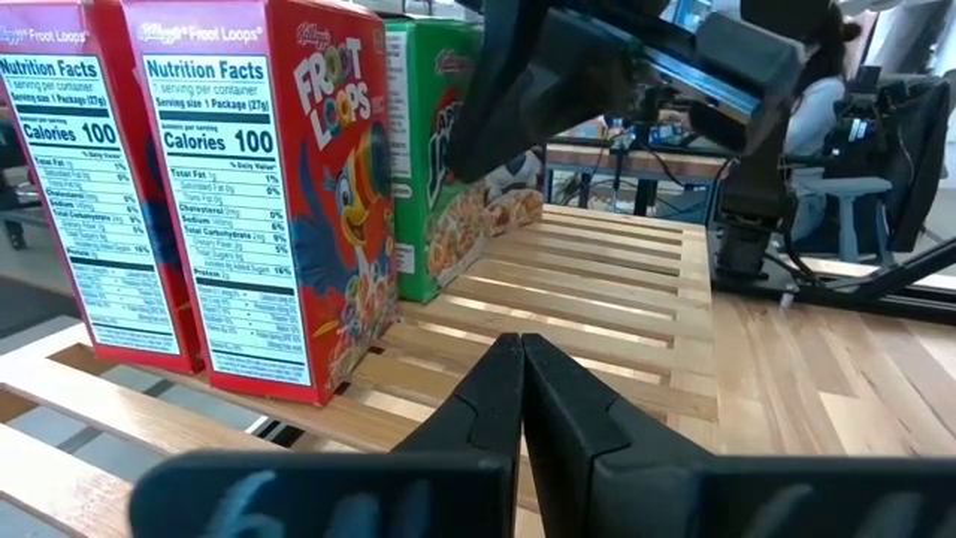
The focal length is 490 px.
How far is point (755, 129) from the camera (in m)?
0.175
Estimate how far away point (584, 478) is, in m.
0.062
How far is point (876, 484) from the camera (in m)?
0.035
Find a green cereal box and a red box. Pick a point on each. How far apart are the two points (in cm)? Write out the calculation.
Green cereal box: pixel (433, 44), depth: about 18.7 cm
Red box: pixel (263, 69), depth: about 11.7 cm
Offset across the image: about 5.2 cm
Depth offset = 18.7 - 11.7 = 7.0 cm
Total distance = sqrt(offset across the image^2 + depth offset^2) = sqrt(5.2^2 + 7.0^2) = 8.7 cm
